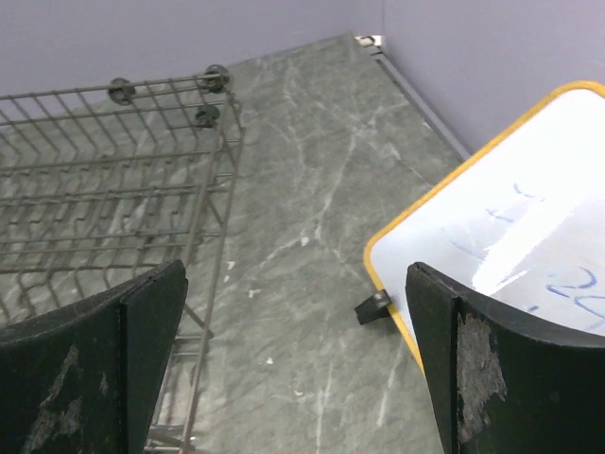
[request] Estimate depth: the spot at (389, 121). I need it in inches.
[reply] 18.8 inches.
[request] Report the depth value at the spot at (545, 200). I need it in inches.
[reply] 9.8 inches or so.
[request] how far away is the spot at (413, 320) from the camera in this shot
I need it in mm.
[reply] Around 142 millimetres.
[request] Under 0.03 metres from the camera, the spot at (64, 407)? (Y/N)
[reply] N
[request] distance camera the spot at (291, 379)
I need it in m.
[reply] I'd say 0.299 metres.
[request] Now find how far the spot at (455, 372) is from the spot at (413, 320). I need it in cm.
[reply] Best guess: 3.8 centimetres.
